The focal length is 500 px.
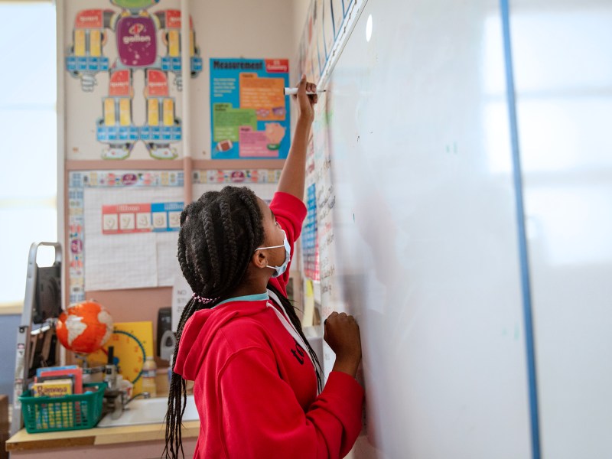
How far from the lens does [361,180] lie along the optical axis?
2.87ft

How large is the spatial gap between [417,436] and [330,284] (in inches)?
21.6

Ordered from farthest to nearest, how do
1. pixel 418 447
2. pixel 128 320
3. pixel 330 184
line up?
1. pixel 128 320
2. pixel 330 184
3. pixel 418 447

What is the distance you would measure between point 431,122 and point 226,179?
6.55 feet

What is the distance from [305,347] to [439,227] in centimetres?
47

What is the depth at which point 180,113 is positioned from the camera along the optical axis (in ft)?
8.09

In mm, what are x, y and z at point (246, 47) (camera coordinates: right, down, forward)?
(-300, -923, 2533)

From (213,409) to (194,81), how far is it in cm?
208

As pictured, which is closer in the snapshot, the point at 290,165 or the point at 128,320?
the point at 290,165

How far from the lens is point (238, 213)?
0.84 m

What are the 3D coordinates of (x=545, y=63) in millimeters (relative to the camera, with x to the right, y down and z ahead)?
(174, -120, 363)

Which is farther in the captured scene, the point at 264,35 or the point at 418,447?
the point at 264,35

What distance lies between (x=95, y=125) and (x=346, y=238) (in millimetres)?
1889

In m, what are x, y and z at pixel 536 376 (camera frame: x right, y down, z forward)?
(0.18, 0.11, 0.38)

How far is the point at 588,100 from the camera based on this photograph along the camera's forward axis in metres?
0.33

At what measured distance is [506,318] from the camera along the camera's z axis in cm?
42

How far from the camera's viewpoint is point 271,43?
2.54 meters

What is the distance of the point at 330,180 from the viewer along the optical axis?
1.14 m

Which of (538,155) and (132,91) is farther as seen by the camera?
(132,91)

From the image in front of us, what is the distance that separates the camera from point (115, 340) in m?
2.34

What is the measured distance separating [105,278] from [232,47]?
1.30 metres

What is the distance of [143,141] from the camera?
2.46 m

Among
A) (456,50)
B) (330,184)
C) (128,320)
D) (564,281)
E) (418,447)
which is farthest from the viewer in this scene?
(128,320)
